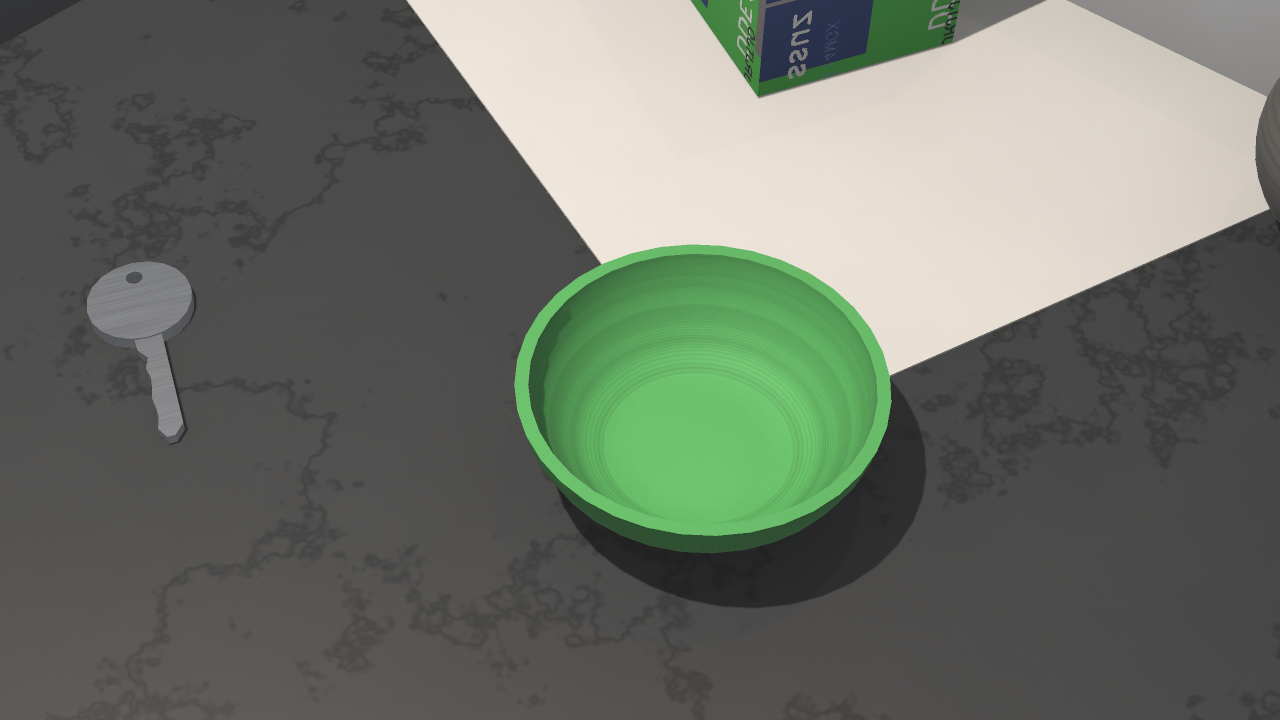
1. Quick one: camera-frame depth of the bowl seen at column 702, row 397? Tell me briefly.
Estimated at 17.1 inches.
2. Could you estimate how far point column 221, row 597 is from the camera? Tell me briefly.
Close to 15.9 inches.
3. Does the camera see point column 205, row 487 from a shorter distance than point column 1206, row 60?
yes
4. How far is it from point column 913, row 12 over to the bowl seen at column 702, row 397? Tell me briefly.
roughly 5.5 inches
